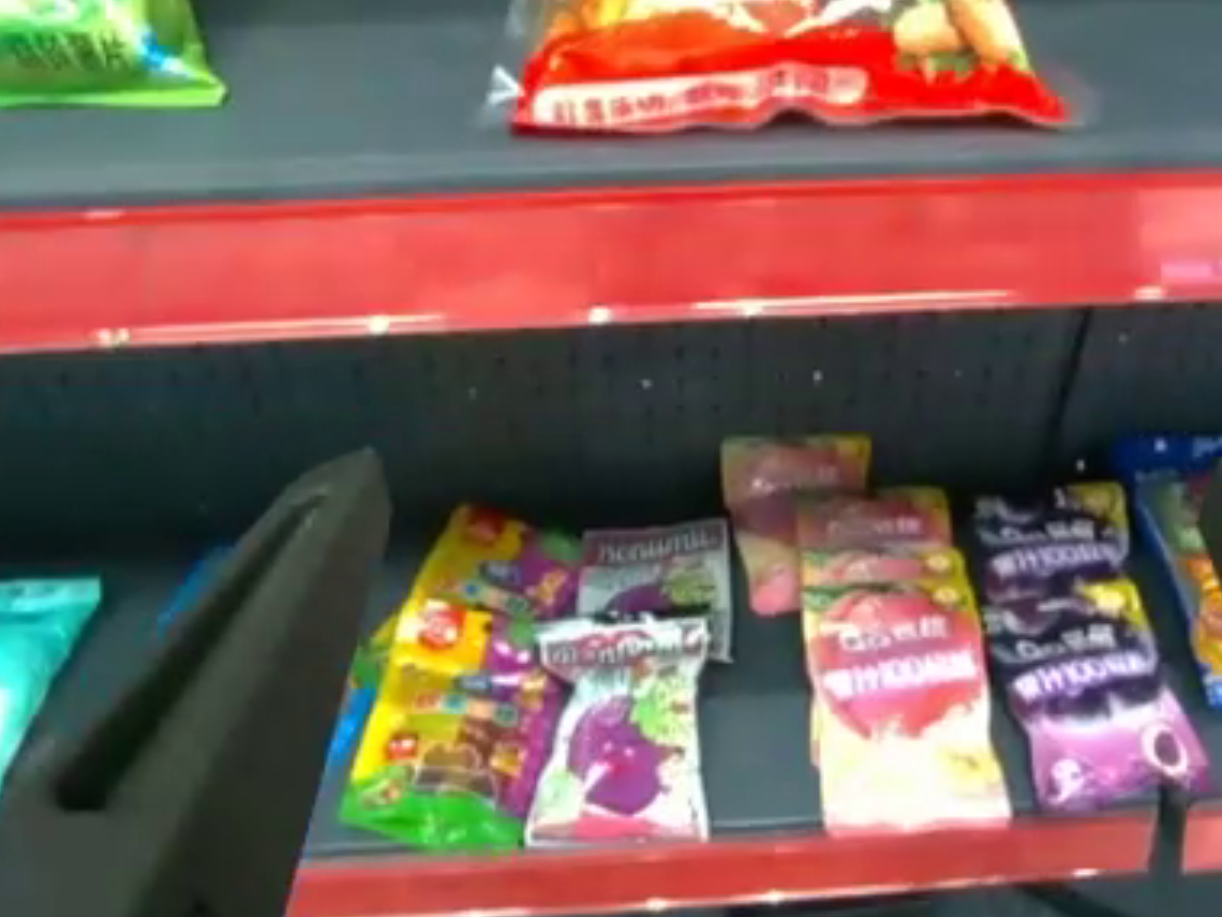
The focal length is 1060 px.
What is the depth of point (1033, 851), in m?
0.631
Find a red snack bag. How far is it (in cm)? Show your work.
Location: (693, 33)
Edge pixels: (528, 37), (1021, 37)
Size in pixels = 1021 − 528 = 493 px
Actual size ≈ 15.5 cm
Distance from the camera = focal length × actual size ÷ size in pixels = 1060 × 15.5 ÷ 493 = 33.3 cm
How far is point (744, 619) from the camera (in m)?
0.720
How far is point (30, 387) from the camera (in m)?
0.687
